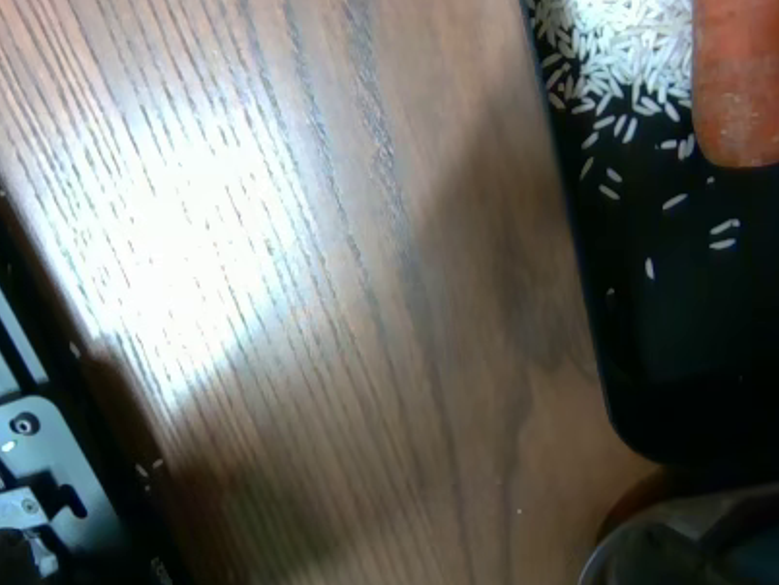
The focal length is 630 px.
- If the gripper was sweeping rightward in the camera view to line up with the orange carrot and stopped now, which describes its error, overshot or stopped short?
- Stopped short.
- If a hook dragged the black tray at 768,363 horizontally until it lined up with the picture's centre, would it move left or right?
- Left.
